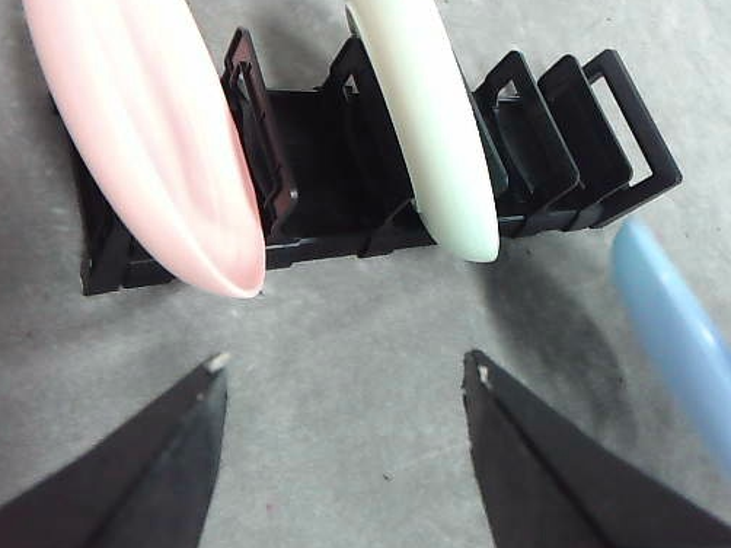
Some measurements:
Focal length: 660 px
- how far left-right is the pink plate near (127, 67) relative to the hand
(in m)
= 0.101 left
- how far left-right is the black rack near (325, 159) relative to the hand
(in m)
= 0.015 left
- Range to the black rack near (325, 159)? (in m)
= 0.421
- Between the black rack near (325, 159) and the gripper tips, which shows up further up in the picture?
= The black rack near (325, 159)
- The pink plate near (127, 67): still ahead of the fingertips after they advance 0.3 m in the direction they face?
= No
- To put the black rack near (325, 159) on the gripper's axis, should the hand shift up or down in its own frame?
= down
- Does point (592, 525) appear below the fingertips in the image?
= Yes
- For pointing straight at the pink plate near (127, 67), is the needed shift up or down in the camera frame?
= up
